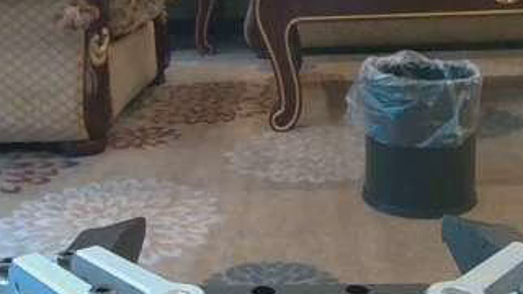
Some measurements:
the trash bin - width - 20.1 centimetres
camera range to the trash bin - 116.5 centimetres
